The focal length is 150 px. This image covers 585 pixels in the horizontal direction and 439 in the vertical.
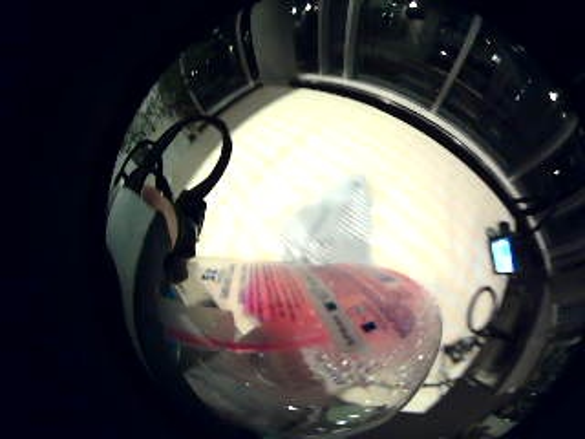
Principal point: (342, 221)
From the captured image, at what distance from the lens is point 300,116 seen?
1.641 ft

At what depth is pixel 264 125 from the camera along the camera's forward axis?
1.625 feet

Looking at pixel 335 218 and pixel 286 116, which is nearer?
pixel 335 218

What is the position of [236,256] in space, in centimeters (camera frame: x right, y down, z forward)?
(-28.1, 9.5, 32.5)

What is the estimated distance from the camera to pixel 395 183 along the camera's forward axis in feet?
1.282

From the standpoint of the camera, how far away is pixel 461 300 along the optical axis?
29.0 cm

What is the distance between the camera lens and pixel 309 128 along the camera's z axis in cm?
46.8

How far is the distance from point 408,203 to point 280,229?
0.335 meters

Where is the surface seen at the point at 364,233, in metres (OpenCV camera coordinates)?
(0.050, 0.027, 0.344)

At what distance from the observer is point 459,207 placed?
367 mm

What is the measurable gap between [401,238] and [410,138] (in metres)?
0.374

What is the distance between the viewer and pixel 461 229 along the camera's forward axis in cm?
34.7

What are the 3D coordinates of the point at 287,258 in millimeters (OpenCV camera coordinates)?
(-127, 86, 324)

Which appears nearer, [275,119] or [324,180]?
[324,180]

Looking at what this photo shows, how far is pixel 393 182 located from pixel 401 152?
126mm

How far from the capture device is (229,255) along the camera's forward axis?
1.071ft

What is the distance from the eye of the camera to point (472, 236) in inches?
13.36

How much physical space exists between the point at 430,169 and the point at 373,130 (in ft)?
0.774

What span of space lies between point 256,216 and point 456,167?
666 mm

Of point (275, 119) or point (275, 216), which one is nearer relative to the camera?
point (275, 216)

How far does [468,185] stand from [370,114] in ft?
1.524
